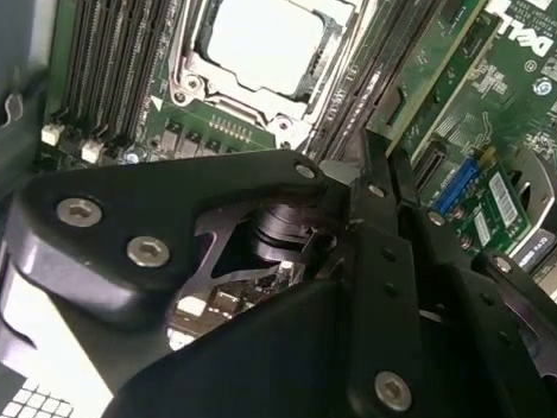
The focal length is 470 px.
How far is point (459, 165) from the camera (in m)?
0.24
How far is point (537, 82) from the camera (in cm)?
21.1
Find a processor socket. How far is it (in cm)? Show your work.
Pixel: (276, 17)
Endpoints: (183, 5), (353, 55)
Apparent size = sqrt((353 - 183)**2 + (55 - 5)**2) = 177 px
Real size ~ 7.6 cm
Distance from the camera = focal length * real size / apparent size = 470 * 7.6 / 177 = 20.2 cm
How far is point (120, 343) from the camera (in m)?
0.07
